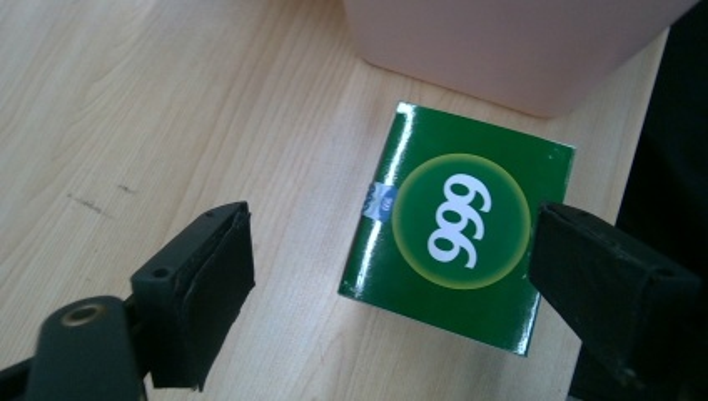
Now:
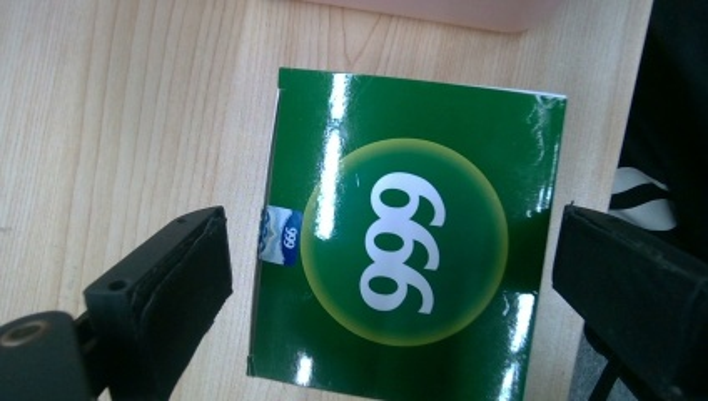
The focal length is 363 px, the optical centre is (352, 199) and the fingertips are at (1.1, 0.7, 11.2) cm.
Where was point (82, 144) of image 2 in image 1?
[210, 140]
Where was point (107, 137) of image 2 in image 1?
[230, 139]
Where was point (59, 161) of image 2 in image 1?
[189, 149]
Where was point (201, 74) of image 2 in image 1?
[310, 107]
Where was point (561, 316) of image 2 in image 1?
[562, 339]
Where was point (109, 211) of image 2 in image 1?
[217, 191]
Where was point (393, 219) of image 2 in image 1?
[456, 202]
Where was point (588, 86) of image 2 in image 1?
[595, 162]
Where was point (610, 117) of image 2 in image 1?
[610, 188]
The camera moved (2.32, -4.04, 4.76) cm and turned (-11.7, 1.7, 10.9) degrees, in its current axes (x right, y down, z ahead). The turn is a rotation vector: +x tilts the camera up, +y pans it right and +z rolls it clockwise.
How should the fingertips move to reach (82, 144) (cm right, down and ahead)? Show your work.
In image 1: (210, 140)
Lens distortion: small
Without the rotation = (210, 140) rotated by (11.7, -1.7, -10.9) degrees = (174, 91)
Shift in x = 174 - 82 = 92 px
Pixels from centre = 174 - 352 = -178 px
Depth = (focal length × move right - pixels from centre × move ahead) / shift = (363 × 2.32 - (-178) × 4.76) / 92 = (842.16 - (-847.28)) / 92 = 1689.44 / 92 = 18.4 cm
Right of the camera = (x - centre x) × depth / focal length = (82 - 352) × 18.4 / 363 = -13.7 cm
Down from the camera = (y - centre y) × depth / focal length = (144 - 199) × 18.4 / 363 = -2.8 cm
Offset = (right, down, depth) - fingertips = (-13.7, -2.8, 18.4) - (1.1, 0.7, 11.2) = (-14.8, -3.5, 7.2) cm
Would the fingertips close on that exact spot? no
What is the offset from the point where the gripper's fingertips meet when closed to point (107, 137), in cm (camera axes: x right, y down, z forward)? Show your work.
In image 1: (230, 139)
Lens distortion: small
Without the rotation = (230, 139) rotated by (11.7, -1.7, -10.9) degrees = (194, 86)
Shift in x = 194 - 107 = 87 px
Pixels from centre = 194 - 352 = -158 px
Depth = (focal length × move right - pixels from centre × move ahead) / shift = (363 × 2.32 - (-158) × 4.76) / 87 = (842.16 - (-752.08)) / 87 = 1594.24 / 87 = 18.3 cm
Right of the camera ≈ -12.5 cm
Down from the camera ≈ -3.2 cm
Offset = (right, down, depth) - fingertips = (-12.5, -3.2, 18.3) - (1.1, 0.7, 11.2) = (-13.6, -3.9, 7.1) cm
Would the fingertips close on that exact spot? no
